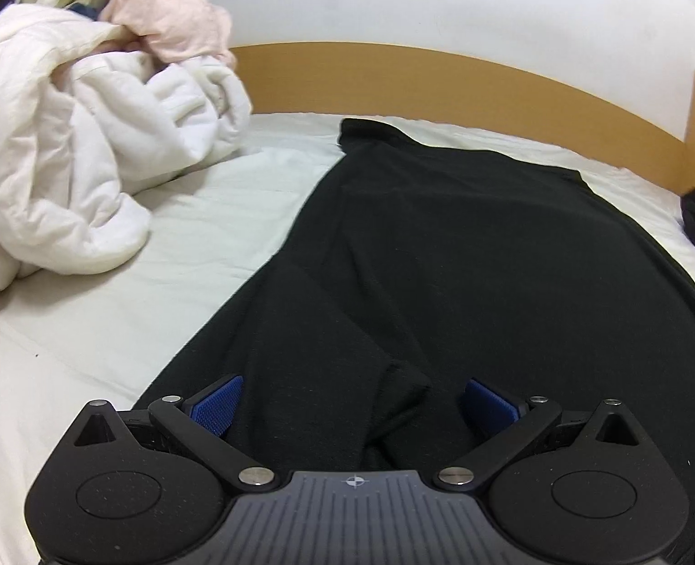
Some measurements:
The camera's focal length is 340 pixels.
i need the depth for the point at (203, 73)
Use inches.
It's roughly 14.7 in from the lens.
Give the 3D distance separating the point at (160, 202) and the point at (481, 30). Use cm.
Straight line: 92.6 cm.
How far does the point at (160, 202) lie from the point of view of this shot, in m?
The point at (160, 202) sits about 0.336 m away.
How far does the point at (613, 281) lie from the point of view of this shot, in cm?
Maybe 23.9 cm.
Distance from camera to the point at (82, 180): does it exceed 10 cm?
Yes.
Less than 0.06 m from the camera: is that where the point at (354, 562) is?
Yes.
